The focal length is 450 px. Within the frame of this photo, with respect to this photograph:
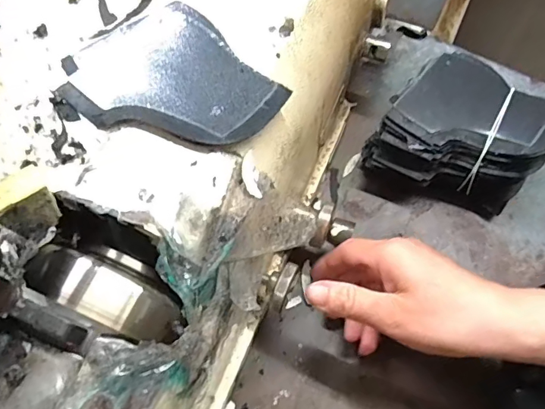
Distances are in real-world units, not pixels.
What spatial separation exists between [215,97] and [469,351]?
20.4cm

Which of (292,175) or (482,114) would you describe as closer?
(292,175)

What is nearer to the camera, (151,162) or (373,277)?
(151,162)

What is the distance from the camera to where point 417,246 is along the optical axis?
283mm

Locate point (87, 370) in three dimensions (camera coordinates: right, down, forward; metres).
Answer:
(-0.086, 0.076, 0.211)

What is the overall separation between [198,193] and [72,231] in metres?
0.079

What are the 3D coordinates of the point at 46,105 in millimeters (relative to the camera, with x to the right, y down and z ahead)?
(-136, -60, 273)

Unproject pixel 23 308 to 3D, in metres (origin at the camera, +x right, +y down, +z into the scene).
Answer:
(-0.110, 0.046, 0.203)

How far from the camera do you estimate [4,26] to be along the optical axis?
30.1cm

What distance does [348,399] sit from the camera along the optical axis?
33.2 cm

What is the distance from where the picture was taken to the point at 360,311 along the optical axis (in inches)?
10.67

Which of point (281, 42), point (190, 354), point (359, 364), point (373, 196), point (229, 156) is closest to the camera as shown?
point (190, 354)

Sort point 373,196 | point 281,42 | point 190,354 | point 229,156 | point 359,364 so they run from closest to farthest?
point 190,354 < point 229,156 < point 281,42 < point 359,364 < point 373,196

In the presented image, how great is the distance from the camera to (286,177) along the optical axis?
30.2 cm

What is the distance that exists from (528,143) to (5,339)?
0.360 m

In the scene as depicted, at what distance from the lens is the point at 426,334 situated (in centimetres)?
25.4

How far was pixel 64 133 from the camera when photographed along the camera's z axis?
264mm

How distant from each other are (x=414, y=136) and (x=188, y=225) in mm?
200

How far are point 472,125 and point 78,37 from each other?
0.294m

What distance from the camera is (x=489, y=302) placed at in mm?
253

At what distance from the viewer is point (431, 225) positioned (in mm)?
385

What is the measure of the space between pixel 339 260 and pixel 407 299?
0.066 m

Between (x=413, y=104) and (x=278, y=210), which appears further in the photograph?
(x=413, y=104)
